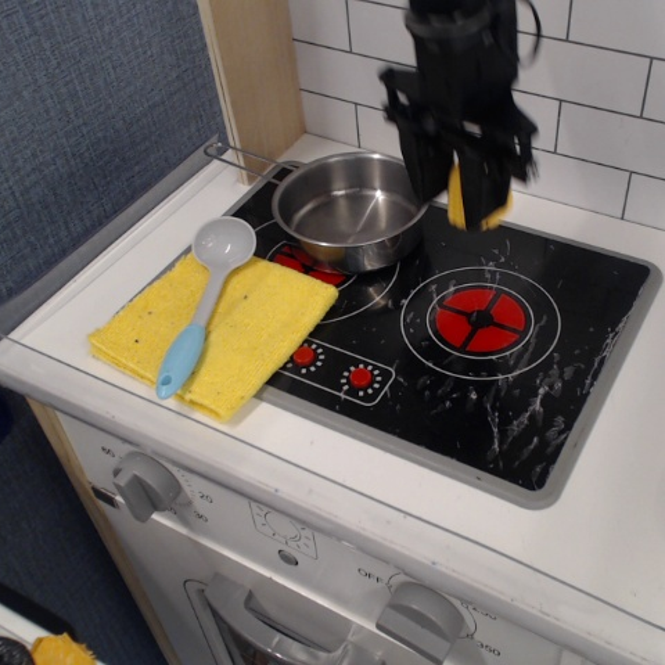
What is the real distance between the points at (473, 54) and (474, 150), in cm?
4.5
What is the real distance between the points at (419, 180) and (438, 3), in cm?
10.6
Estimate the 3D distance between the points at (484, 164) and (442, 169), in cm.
6.2
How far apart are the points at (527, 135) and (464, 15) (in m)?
0.06
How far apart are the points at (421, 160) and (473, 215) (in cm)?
4.3
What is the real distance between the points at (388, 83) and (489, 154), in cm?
7.4
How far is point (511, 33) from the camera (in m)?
0.41
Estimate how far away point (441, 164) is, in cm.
46.6
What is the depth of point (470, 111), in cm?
41.2
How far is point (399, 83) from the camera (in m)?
0.44
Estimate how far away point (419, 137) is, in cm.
44.2
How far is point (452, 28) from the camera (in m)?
0.38
